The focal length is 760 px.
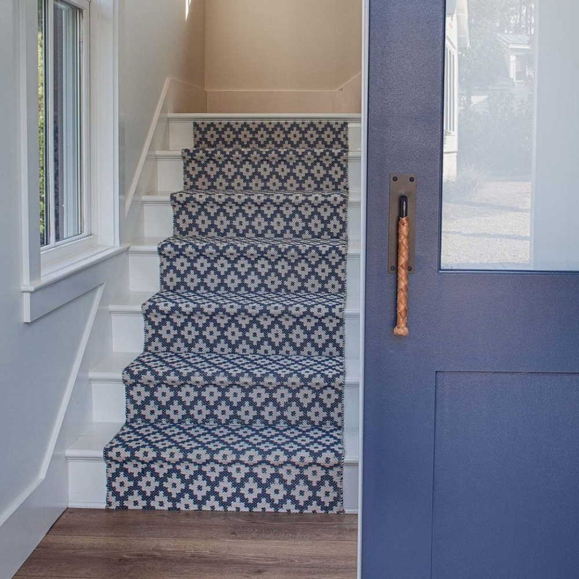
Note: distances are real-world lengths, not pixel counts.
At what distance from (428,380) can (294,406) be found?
3.33 ft

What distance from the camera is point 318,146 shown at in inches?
150

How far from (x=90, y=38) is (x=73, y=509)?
1727mm

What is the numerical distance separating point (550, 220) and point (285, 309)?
4.26 feet

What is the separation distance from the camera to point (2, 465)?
6.68 feet

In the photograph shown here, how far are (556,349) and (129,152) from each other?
2.09 meters

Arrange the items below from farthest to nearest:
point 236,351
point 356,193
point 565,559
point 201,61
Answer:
point 201,61 > point 356,193 > point 236,351 > point 565,559

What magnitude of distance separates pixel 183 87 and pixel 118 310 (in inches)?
73.0

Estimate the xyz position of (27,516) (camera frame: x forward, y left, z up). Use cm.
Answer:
(218, 75, -65)

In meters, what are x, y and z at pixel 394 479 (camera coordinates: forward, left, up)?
(1.71, -0.24, -0.43)

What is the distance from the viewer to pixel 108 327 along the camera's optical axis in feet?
9.52

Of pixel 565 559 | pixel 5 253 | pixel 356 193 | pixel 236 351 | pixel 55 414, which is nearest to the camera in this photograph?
pixel 565 559

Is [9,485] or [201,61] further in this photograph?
[201,61]

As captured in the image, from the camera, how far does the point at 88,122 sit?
2898 mm

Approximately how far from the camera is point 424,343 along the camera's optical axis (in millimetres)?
1662

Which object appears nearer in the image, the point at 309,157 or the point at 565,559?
the point at 565,559

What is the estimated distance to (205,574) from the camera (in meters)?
2.10

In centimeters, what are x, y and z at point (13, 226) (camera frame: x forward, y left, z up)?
(207, 76, 17)

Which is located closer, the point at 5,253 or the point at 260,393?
the point at 5,253

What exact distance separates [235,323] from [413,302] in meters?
1.27

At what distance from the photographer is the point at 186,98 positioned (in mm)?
4391

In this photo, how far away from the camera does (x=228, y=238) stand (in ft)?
10.6

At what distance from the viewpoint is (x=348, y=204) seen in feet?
10.9
